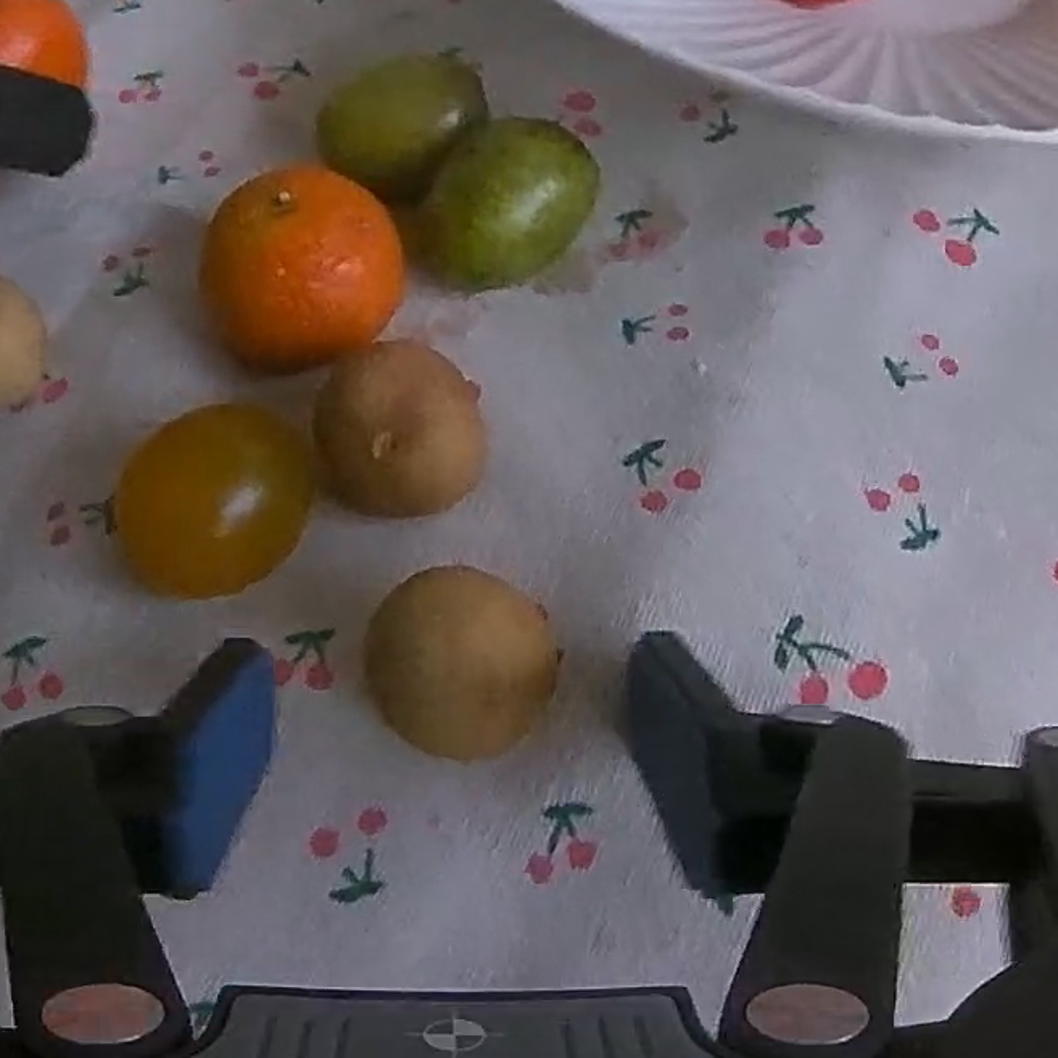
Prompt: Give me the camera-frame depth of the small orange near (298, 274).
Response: 20.3 cm.

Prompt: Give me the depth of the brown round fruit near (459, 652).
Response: 15.8 cm.

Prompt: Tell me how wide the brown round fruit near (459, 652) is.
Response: 2.7 cm.

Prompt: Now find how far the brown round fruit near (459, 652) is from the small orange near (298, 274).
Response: 7.5 cm.

